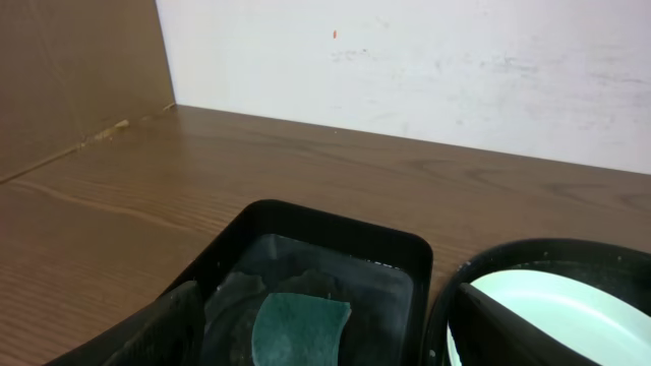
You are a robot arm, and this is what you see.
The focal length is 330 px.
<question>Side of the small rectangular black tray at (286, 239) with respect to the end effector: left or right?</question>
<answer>Left</answer>
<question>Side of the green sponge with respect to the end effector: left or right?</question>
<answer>Left</answer>
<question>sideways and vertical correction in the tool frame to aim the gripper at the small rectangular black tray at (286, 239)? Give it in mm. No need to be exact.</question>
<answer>45 mm left and 140 mm down</answer>
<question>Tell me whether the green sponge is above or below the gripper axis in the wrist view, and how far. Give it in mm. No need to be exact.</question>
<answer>122 mm down</answer>
